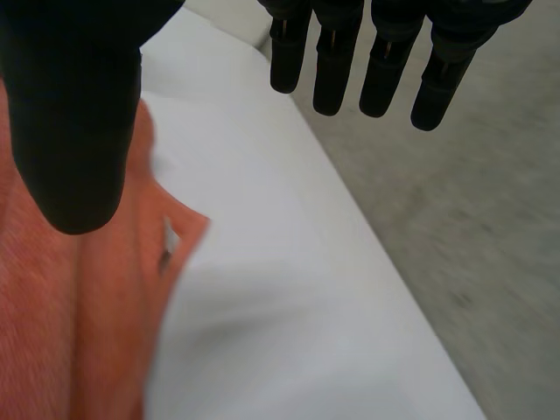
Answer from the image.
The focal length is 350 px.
Q1. The surface at (257, 84) or the surface at (478, 77): which one is nearer the camera?
A1. The surface at (478, 77).

Q2. the camera and the surface at (311, 164) more than 300 millimeters apart?
A2. Yes.

Q3. How far does the camera sit from the surface at (275, 396) in millimeters?
A3. 327 millimeters.

Q4. Tell me if the surface at (172, 214) is farther away than the surface at (519, 58).
A4. No.

Q5. Give me the range from the camera to the surface at (544, 382). Give it in millimeters.
A5. 483 millimeters.

Q6. Report the point-to-point distance between the surface at (311, 164) and the surface at (478, 77). Give it in millimeters.
A6. 319 millimeters.

